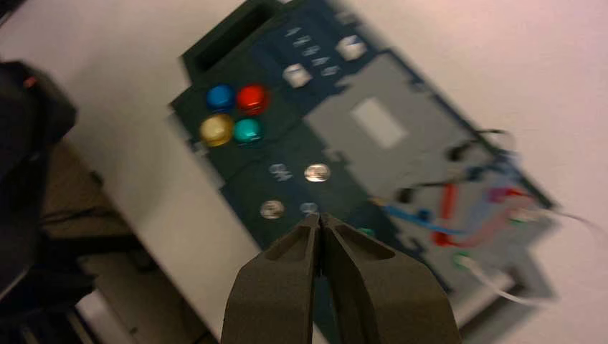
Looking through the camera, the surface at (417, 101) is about 11 inches away.
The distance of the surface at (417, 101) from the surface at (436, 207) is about 4 inches.
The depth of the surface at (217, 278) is 14 inches.
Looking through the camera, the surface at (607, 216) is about 12 inches away.
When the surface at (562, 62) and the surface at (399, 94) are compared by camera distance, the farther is the surface at (562, 62).
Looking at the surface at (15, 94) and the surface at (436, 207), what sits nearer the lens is the surface at (436, 207).
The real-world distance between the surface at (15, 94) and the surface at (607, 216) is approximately 24 inches.
